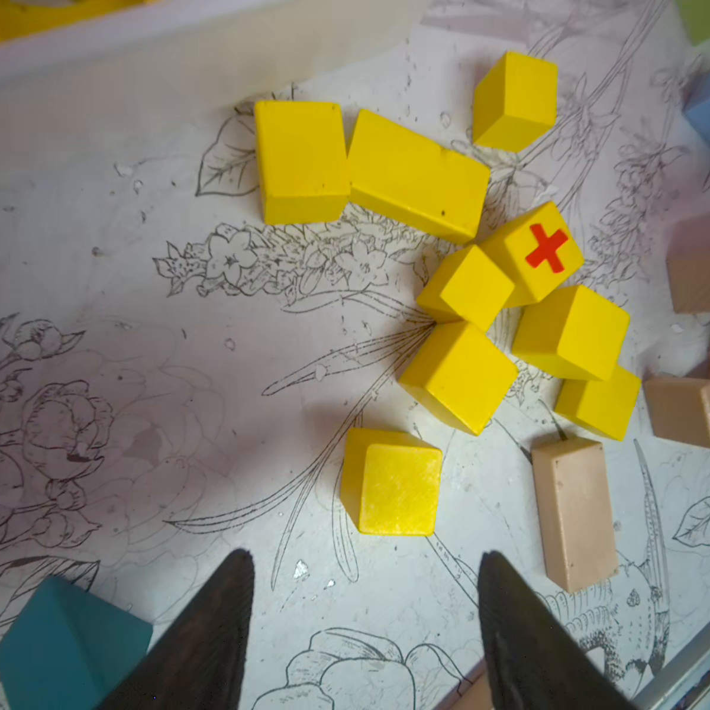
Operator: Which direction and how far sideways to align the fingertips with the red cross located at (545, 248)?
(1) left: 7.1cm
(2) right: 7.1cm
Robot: 2
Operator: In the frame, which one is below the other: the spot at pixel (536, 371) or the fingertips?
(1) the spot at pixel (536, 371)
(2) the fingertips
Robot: 2
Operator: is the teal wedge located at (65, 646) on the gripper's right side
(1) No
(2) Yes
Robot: 1
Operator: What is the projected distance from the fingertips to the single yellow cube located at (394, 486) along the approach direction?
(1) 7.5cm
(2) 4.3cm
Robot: 2
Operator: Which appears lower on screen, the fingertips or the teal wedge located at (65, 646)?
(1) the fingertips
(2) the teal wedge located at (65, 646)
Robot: 2
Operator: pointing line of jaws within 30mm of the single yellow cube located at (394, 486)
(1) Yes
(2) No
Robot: 1
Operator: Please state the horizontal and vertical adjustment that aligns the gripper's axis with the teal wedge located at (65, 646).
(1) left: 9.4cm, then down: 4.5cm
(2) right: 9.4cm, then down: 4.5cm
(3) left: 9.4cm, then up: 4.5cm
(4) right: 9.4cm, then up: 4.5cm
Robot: 1
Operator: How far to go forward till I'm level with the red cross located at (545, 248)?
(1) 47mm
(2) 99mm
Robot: 2
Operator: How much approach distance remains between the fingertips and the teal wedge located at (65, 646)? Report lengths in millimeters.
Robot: 9mm
